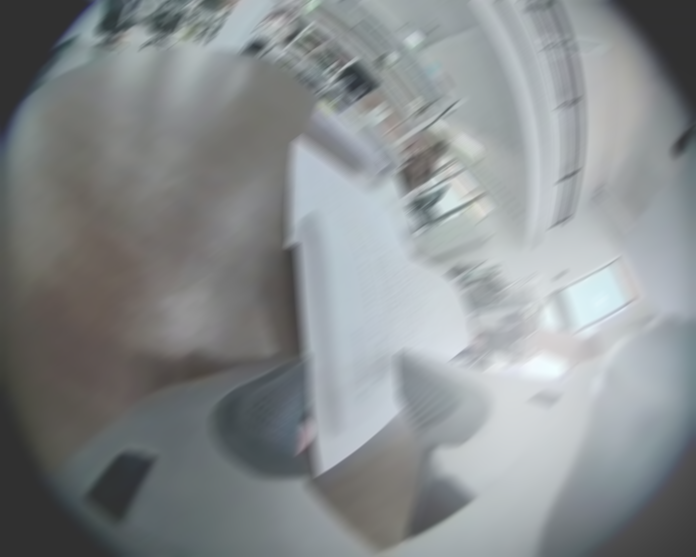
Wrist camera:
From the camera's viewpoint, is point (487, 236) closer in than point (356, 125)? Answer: no
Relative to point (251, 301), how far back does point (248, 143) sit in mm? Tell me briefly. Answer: Roughly 33 mm.
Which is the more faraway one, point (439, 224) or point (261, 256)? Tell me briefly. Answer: Farther: point (439, 224)
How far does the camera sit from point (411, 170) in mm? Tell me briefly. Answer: Estimated at 1676 mm.
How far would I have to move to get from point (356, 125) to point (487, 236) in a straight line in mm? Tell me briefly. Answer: About 4176 mm, straight-line.
